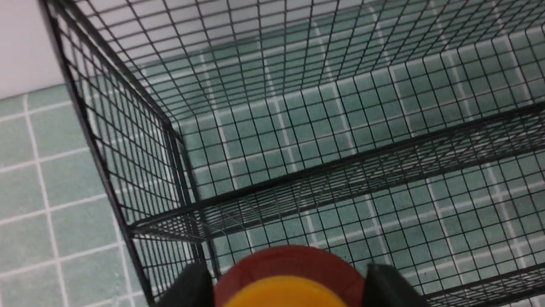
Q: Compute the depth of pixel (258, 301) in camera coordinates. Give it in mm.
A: The depth is 94 mm.
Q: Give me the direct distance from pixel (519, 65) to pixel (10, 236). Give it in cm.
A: I get 41.7 cm.
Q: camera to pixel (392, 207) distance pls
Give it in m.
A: That's 0.399 m.
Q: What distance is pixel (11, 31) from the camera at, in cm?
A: Around 33.5 cm.
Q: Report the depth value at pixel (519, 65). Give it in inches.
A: Around 16.6 in.
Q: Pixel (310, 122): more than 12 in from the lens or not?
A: Yes
